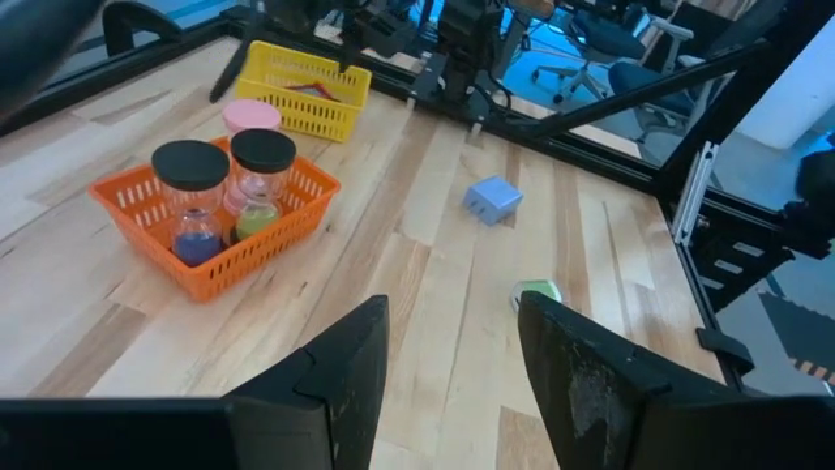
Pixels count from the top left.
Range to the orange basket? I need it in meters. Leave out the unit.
0.316

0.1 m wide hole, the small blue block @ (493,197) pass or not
yes

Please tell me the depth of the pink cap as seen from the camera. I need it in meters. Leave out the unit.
0.335

